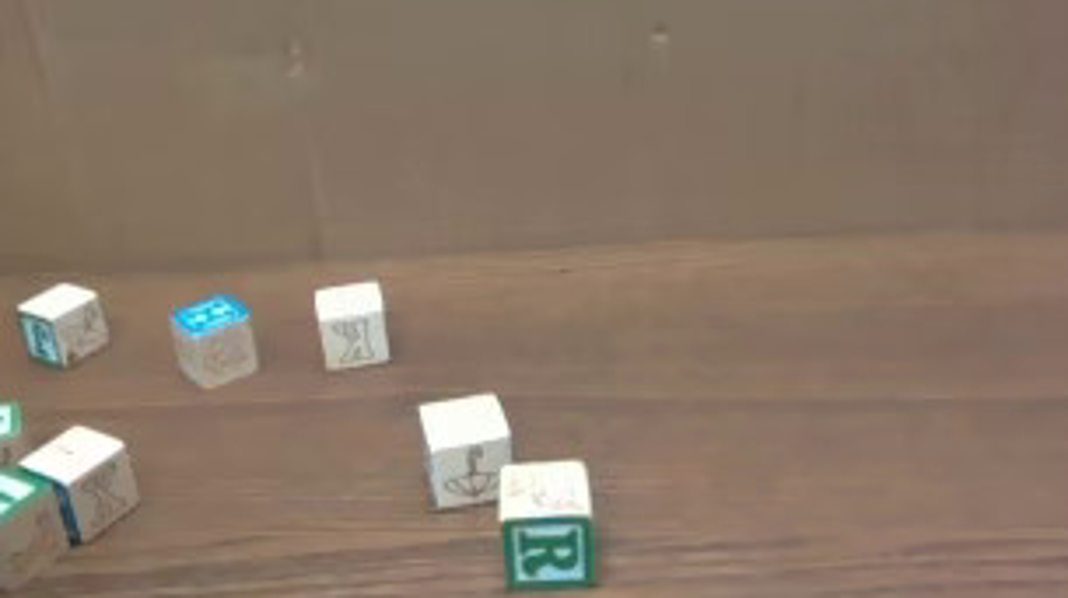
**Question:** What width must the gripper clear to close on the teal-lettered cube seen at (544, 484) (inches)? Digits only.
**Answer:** 1.2

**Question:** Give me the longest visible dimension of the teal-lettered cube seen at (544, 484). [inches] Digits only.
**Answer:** 1.7

